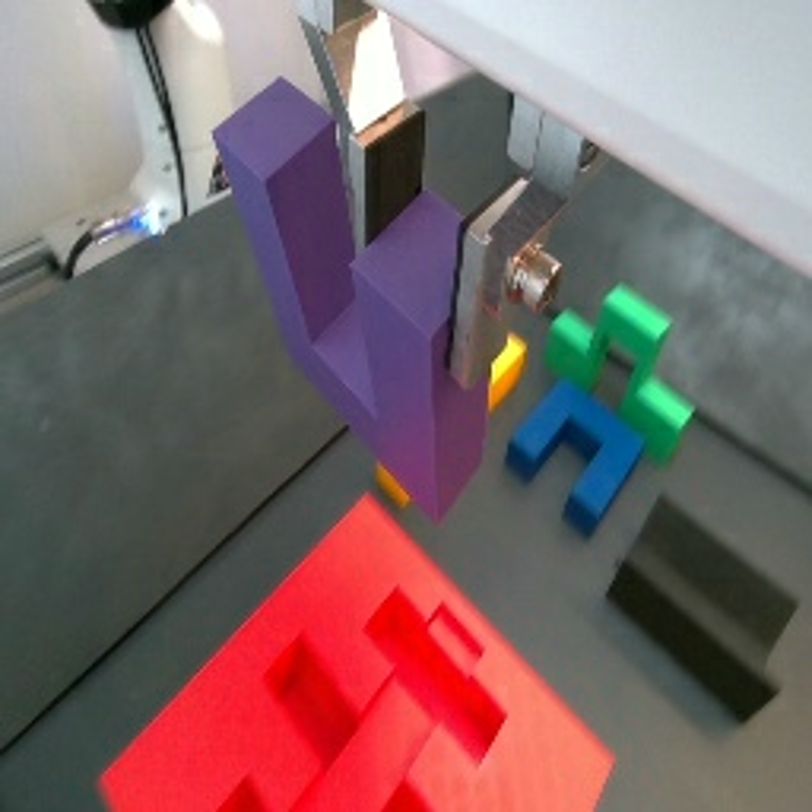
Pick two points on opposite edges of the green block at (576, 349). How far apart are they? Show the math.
True span ≈ 6.1 cm
Endpoints: (549, 336), (601, 361)
Span in the image = √((601 − 549)² + (361 − 336)²) = 58 px
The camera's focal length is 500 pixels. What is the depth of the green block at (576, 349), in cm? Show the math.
Depth = focal length × true span ÷ span in the image = 500 × 6.1 ÷ 58 = 52.6 cm
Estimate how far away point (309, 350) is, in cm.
21.6
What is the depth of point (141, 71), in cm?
48.2
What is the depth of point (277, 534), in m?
0.463
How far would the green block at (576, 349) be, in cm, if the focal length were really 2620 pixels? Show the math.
Depth = focal length × true span ÷ span in the image = 2620 × 6.1 ÷ 58 = 275.6 cm
